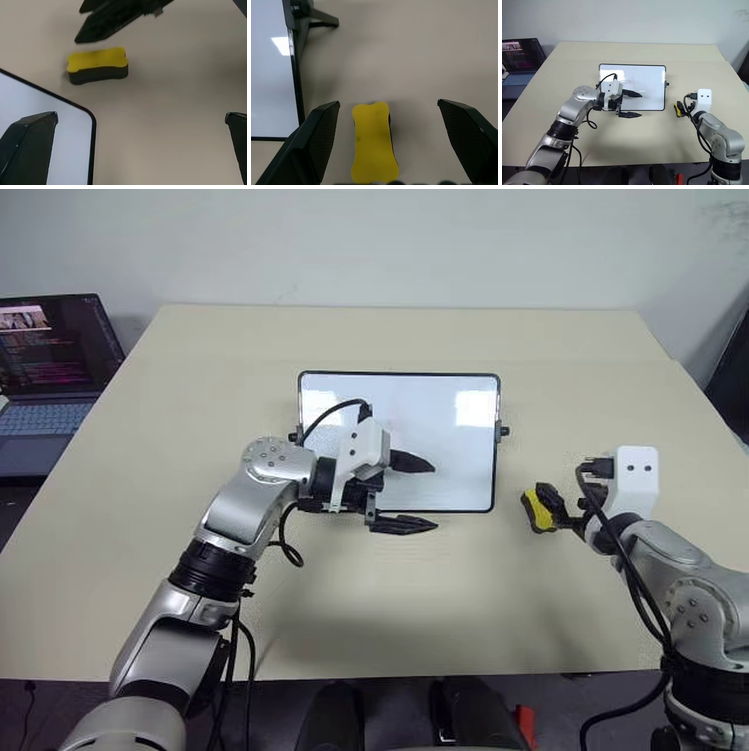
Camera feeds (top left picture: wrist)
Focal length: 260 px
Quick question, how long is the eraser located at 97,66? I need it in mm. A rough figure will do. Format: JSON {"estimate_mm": 67}
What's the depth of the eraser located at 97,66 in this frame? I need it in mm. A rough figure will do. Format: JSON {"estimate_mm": 280}
